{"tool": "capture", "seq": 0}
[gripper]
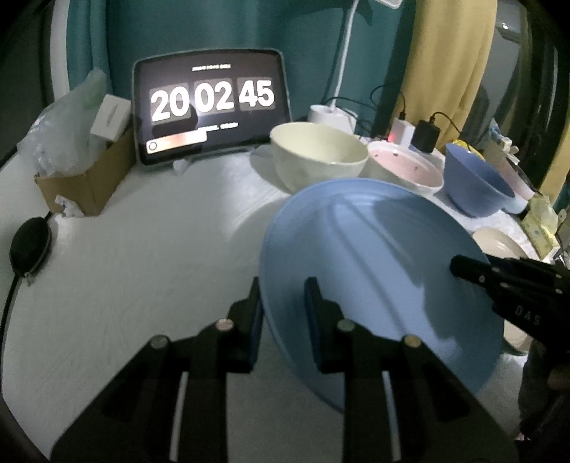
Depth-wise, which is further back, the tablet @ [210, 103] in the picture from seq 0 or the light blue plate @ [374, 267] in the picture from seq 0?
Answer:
the tablet
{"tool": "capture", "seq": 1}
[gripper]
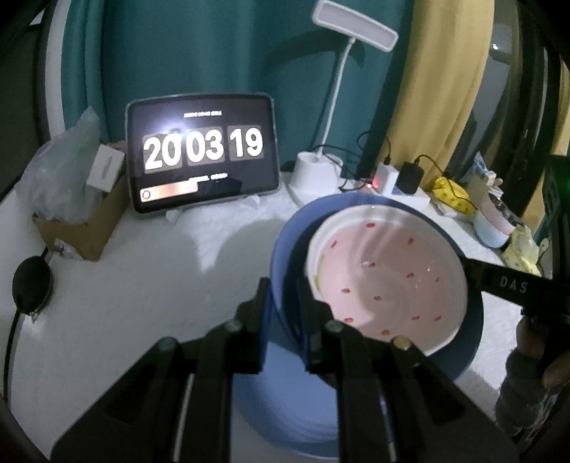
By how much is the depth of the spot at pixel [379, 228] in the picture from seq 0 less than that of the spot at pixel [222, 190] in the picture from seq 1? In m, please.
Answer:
0.152 metres
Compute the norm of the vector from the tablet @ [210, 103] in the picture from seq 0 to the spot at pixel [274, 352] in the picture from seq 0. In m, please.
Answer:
roughly 0.322 metres
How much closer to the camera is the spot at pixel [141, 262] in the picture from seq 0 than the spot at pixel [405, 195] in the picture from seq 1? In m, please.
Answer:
0.261 metres
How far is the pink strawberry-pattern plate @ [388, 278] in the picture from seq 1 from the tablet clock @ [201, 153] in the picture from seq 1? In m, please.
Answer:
roughly 0.299 metres
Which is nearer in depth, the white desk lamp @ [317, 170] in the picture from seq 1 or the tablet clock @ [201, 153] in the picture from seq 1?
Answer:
the tablet clock
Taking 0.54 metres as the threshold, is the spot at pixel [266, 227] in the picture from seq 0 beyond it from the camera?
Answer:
no
